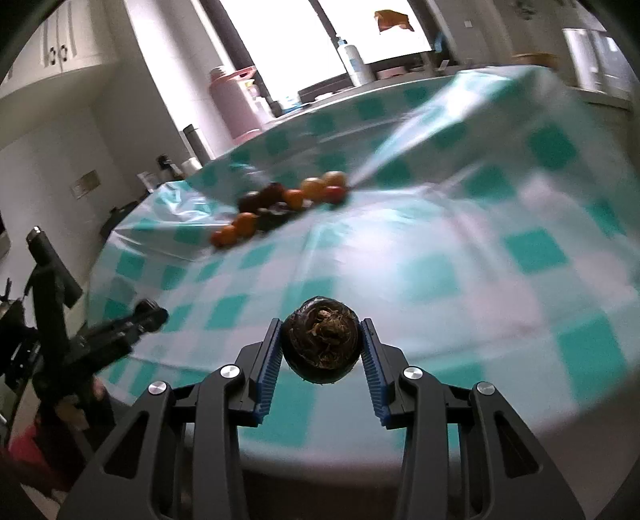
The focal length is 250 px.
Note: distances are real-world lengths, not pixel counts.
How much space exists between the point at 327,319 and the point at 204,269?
39.5cm

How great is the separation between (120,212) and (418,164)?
3.374 ft

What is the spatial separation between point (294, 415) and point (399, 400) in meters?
0.112

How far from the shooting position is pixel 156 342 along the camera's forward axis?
11.58 inches

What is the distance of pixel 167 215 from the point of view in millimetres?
499

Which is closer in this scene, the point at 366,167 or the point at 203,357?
the point at 203,357

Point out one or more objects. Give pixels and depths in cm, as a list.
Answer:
- white bottle (352, 60): 80.7 cm
- pink thermos (234, 104): 66.3 cm
- steel flask (194, 142): 73.7 cm
- similar dark brown fruit (322, 344): 9.6 cm

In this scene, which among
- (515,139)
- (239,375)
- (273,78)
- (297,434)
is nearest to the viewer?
(239,375)

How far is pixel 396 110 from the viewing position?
1.399 feet

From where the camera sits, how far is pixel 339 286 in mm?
238

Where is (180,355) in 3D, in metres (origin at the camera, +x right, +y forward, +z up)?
(-0.171, 0.249, -0.110)

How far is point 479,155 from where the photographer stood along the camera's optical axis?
0.821 ft

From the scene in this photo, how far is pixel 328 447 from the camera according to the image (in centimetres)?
11.9

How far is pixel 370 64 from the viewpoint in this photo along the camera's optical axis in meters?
0.840

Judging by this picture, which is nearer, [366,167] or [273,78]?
[366,167]

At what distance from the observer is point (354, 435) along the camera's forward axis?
0.397 ft

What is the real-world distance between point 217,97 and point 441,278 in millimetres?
866

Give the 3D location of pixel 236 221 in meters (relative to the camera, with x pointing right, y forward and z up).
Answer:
(-0.162, 0.443, 0.083)
